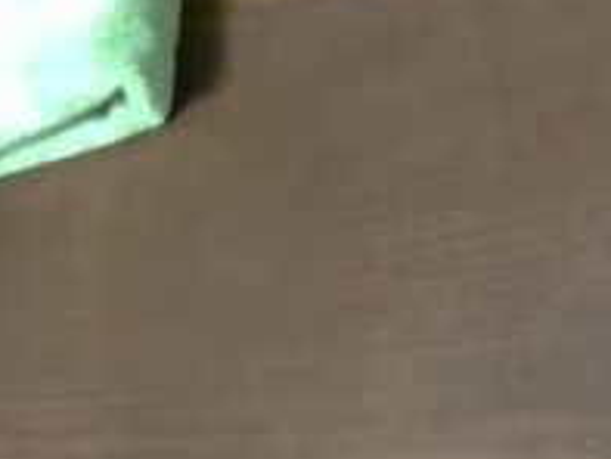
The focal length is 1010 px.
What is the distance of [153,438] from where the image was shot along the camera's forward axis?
12.91 inches

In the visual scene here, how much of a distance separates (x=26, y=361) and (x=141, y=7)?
126 millimetres

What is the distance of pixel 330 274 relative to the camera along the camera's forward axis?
1.022ft

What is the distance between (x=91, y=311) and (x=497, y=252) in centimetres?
15.0

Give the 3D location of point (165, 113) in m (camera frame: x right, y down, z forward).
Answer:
(-0.045, -0.039, 0.364)

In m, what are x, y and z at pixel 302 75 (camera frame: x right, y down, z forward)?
(0.001, -0.050, 0.347)

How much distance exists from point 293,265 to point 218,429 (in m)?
0.055

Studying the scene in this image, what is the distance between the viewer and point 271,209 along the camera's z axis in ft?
1.096

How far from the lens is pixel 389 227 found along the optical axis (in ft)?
1.002

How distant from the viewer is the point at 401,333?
289 mm

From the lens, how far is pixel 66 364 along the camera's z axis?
36.0 cm

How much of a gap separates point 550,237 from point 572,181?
17 millimetres

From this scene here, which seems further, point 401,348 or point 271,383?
point 271,383

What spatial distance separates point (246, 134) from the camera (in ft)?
1.153

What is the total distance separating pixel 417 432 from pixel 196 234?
0.111 m

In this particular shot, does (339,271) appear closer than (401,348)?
No

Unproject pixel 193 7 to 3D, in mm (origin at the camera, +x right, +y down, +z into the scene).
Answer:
(-37, -79, 388)

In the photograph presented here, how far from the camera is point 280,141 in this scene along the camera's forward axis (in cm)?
34.2

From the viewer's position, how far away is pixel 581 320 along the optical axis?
25.9 cm
